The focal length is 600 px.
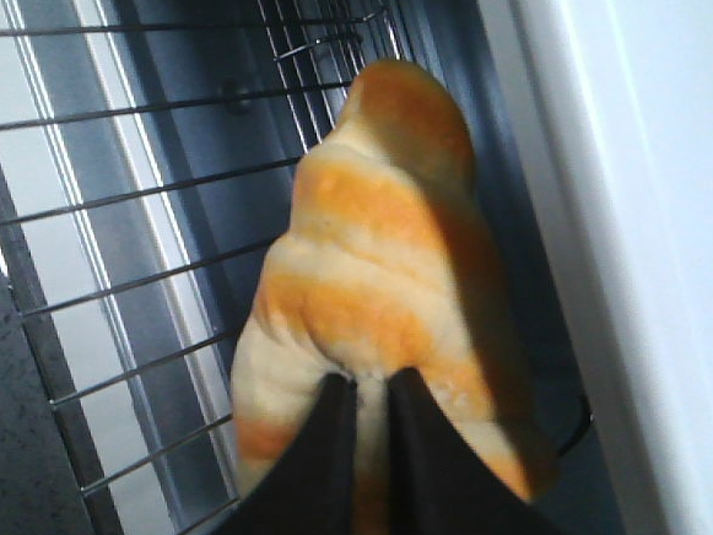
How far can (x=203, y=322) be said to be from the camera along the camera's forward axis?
222 mm

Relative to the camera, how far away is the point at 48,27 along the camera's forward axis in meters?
0.200

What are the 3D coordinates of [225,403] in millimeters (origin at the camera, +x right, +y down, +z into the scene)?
(-48, 50, 224)

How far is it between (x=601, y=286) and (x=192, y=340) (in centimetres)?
15.2

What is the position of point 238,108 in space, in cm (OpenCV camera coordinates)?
(-4.9, -6.6, 25.2)

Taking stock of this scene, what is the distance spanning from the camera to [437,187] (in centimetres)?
12.4

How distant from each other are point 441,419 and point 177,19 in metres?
0.204

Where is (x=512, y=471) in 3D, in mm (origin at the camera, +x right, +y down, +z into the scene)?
(30, 40, 117)

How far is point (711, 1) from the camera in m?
0.152

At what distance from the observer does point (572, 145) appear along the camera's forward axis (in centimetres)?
10.5

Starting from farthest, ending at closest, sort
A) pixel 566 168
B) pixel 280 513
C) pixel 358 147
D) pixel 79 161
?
pixel 79 161, pixel 358 147, pixel 566 168, pixel 280 513

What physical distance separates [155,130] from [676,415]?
18.8 centimetres

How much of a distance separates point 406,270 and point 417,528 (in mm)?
53

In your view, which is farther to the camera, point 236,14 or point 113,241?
point 236,14

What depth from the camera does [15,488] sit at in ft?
0.688

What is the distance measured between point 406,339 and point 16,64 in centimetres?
16.0

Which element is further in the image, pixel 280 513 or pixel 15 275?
pixel 15 275

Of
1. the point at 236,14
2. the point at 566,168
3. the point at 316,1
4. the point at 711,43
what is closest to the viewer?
the point at 566,168

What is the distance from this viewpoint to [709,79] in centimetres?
14.6

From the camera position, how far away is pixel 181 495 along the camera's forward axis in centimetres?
20.8

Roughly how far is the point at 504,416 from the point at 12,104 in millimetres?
171

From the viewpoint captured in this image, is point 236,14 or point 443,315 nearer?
point 443,315

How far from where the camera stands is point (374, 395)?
108 mm
